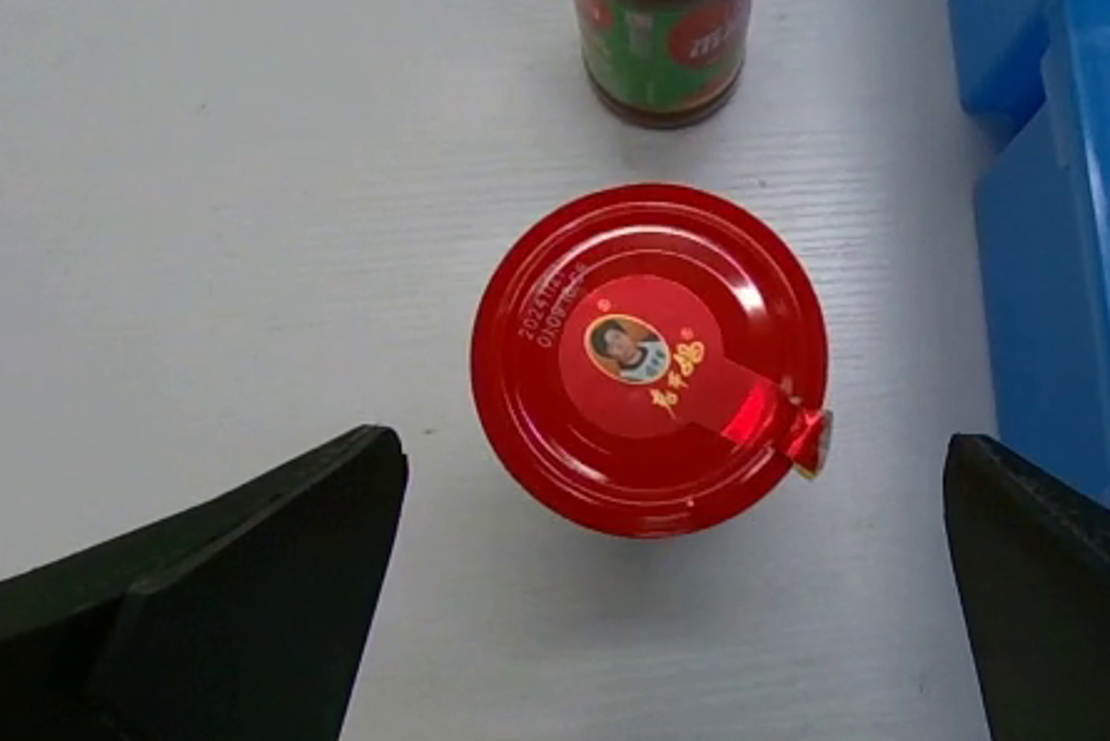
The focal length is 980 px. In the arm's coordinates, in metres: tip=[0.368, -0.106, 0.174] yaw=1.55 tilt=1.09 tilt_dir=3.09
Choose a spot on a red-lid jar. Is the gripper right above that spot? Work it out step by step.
Red-lid jar: at (652, 328)
Where the gripper would land: (663, 467)
Error right in the image ~ -0.003 m
Error up in the image ~ 0.025 m
Image right, in the arm's axes = (cos(yaw), sin(yaw)) = (cos(1.55), sin(1.55)) = (0.021, 1.000)
Image up, in the arm's axes = (-sin(yaw), cos(yaw)) = (-1.000, 0.021)
Move = error right * image right + error up * image up = -0.003 * (0.021, 1.000) + 0.025 * (-1.000, 0.021) = (-0.025, -0.002) m
Goal = tip + move = (0.368, -0.106) + (-0.025, -0.002) = (0.343, -0.108) m
Distance to move = sqrt((-0.025)**2 + (-0.002)**2) = 0.025 m
Lined up (within 0.02 m)? 0.025 >= 0.02, so no
